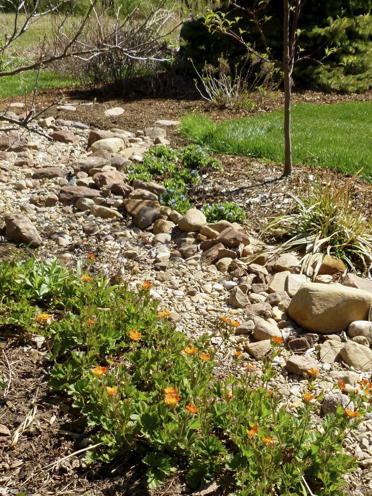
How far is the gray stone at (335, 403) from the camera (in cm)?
238.5
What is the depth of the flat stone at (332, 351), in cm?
293.2
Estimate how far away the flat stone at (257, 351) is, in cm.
291.4
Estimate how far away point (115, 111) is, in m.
8.055
